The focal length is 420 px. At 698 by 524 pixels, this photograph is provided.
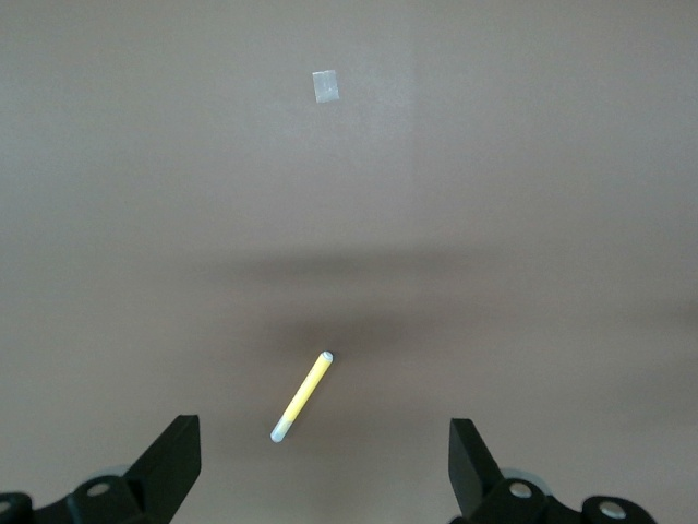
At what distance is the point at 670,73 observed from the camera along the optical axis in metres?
0.425

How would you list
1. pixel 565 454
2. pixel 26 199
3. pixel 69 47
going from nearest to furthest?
pixel 69 47 < pixel 26 199 < pixel 565 454

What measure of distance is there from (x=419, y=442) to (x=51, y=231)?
49.8 cm

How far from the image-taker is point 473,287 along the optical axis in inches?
18.94

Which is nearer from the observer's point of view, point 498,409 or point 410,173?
point 410,173

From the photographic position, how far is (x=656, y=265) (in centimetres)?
47.5

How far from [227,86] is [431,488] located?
0.542 metres

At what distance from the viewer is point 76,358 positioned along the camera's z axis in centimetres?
50.4

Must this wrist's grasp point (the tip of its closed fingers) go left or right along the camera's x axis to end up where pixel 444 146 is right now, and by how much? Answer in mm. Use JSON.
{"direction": "right", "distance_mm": 107}

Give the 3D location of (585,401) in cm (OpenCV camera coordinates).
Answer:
(28.7, 16.6, 51.8)

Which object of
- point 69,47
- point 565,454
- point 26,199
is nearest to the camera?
point 69,47

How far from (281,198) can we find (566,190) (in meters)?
0.307

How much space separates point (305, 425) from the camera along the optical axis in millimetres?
527

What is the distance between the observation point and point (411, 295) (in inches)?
19.02

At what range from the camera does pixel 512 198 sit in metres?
0.456

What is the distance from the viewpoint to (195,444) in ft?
0.483

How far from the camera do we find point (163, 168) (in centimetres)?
44.8

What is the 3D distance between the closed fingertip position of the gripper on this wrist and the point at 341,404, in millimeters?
369

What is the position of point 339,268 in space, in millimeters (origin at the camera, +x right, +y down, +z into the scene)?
(-14, 1, 475)

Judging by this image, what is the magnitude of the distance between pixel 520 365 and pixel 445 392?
96mm

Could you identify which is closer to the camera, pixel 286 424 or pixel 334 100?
pixel 334 100

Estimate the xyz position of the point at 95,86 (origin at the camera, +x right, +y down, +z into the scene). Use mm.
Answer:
(-262, -184, 427)

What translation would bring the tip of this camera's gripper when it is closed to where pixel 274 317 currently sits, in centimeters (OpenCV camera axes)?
(-8.0, -0.4, 32.6)

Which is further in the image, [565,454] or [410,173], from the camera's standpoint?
[565,454]

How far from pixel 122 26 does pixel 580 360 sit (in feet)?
2.027

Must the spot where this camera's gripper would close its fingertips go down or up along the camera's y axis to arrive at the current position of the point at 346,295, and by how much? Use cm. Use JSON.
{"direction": "up", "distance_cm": 3.0}

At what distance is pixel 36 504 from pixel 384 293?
54.1 centimetres
